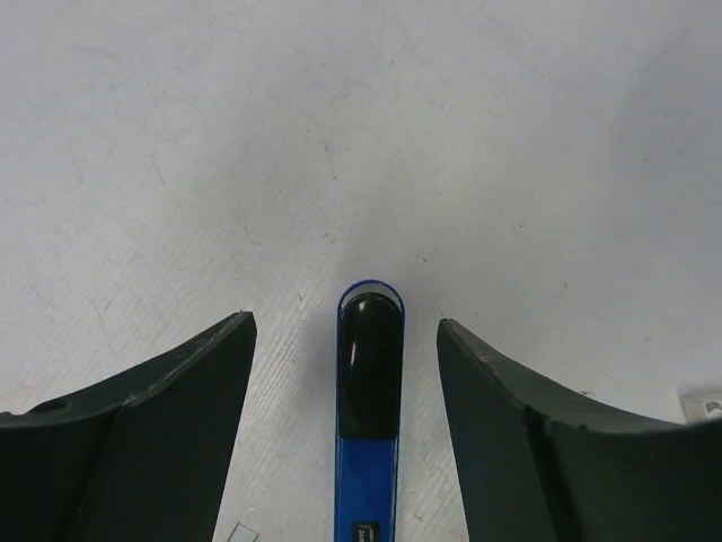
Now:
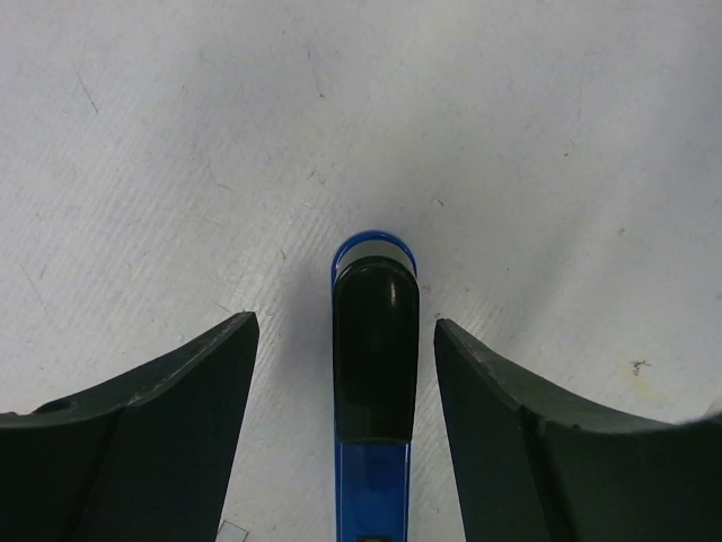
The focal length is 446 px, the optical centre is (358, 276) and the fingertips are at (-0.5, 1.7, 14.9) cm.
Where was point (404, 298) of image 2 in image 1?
[393, 325]
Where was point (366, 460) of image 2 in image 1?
[361, 453]
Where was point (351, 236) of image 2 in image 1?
[354, 284]
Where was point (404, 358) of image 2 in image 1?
[391, 367]
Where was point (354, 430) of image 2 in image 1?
[352, 427]
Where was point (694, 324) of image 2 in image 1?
[628, 361]
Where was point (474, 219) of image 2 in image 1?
[450, 273]
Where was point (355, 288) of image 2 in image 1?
[355, 315]
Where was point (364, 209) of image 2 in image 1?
[365, 263]
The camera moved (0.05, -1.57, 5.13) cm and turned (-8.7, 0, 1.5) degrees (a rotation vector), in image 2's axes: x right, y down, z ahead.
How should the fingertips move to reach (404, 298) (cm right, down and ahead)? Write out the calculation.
In image 1: (393, 325)
Lens distortion: small
With the camera's turn undone = (393, 325) rotated by (8.7, 0, -1.5) degrees = (393, 256)
Shift in y = 256 − 298 = -42 px
Pixels from centre = 256 − 276 = -20 px
Depth = (focal length × move down − pixels from centre × move ahead) / shift = (446 × (-1.57) − (-20) × 5.13) / (-42) = (-700.22 − (-102.6)) / (-42) = -597.62 / (-42) = 14.2 cm
Right of the camera = (x − centre x) × depth / focal length = (404 − 358) × 14.2 / 446 = 1.5 cm
Down from the camera = (y − centre y) × depth / focal length = (298 − 276) × 14.2 / 446 = 0.7 cm
Offset = (right, down, depth) − fingertips = (1.5, 0.7, 14.2) − (-0.5, 1.7, 14.9) = (2.0, -1.0, -0.7) cm
Between the fingers? maybe
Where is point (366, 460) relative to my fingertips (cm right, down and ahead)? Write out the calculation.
In image 1: (361, 453)
Lens distortion: small
With the camera's turn undone = (361, 453) rotated by (8.7, 0, -1.5) degrees = (364, 378)
Shift in y = 378 − 460 = -82 px
Pixels from centre = 378 − 276 = 102 px
Depth = (focal length × move down − pixels from centre × move ahead) / shift = (446 × (-1.57) − 102 × 5.13) / (-82) = (-700.22 − 523.26) / (-82) = -1223.48 / (-82) = 14.9 cm
Right of the camera = (x − centre x) × depth / focal length = (366 − 358) × 14.9 / 446 = 0.3 cm
Down from the camera = (y − centre y) × depth / focal length = (460 − 276) × 14.9 / 446 = 6.1 cm
Offset = (right, down, depth) − fingertips = (0.3, 6.1, 14.9) − (-0.5, 1.7, 14.9) = (0.8, 4.4, 0.0) cm
Between the fingers? no
